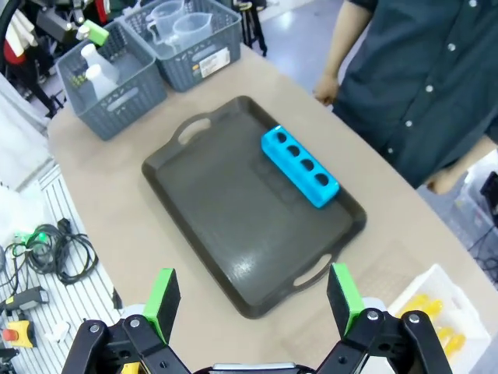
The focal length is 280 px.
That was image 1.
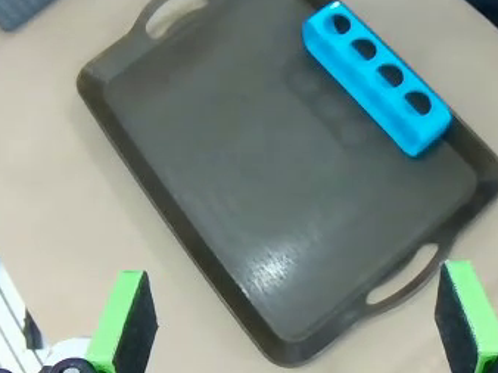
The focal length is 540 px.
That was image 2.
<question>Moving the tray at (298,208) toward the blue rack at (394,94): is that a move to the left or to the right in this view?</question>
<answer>right</answer>
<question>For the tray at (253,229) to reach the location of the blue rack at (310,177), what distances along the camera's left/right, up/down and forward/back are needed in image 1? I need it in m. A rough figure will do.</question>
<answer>right by 0.10 meters, then up by 0.09 meters, then back by 0.03 meters</answer>
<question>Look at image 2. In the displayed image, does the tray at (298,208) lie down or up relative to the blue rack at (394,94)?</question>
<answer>down</answer>
